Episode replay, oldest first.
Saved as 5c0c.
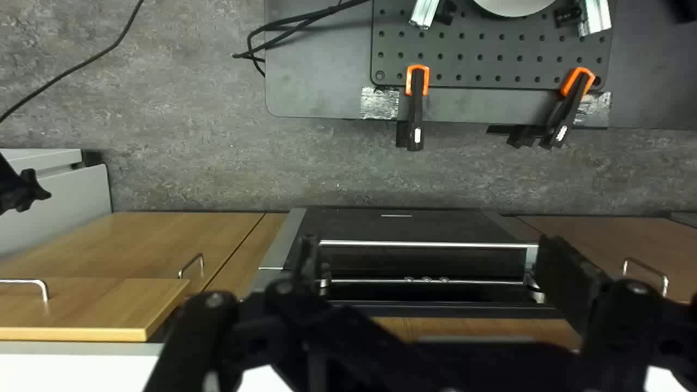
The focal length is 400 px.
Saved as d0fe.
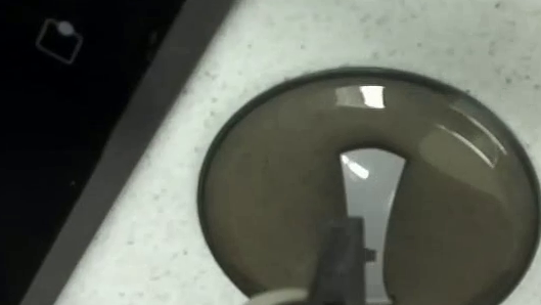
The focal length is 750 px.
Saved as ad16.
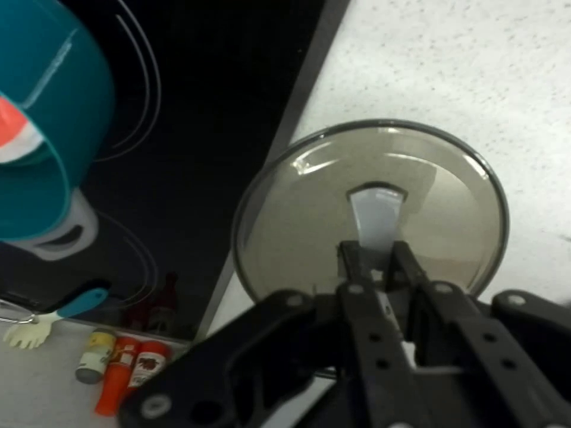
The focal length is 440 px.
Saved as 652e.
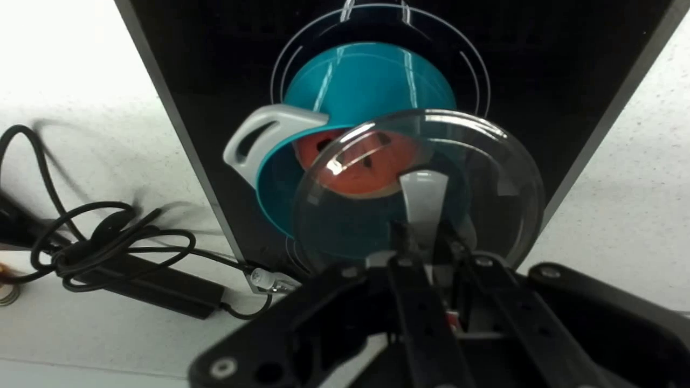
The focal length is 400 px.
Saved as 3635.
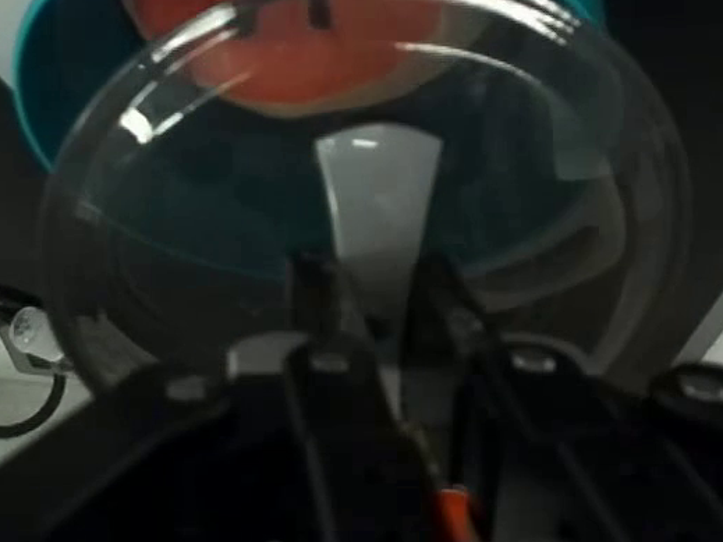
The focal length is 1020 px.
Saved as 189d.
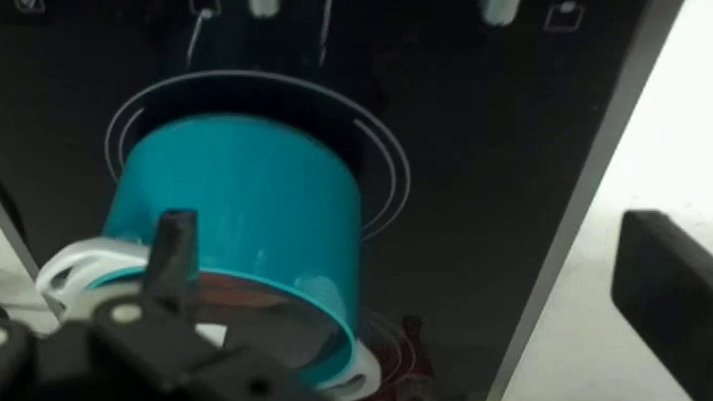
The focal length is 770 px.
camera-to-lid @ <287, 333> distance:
33cm
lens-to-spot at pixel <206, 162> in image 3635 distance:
17cm
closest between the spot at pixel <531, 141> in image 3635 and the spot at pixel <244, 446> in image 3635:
the spot at pixel <244, 446> in image 3635
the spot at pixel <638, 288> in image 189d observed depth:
16cm
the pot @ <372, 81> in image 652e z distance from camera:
19cm
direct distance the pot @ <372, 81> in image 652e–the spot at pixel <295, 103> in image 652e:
4cm
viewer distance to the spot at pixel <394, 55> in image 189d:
29cm
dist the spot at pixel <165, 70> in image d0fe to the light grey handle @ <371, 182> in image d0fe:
7cm
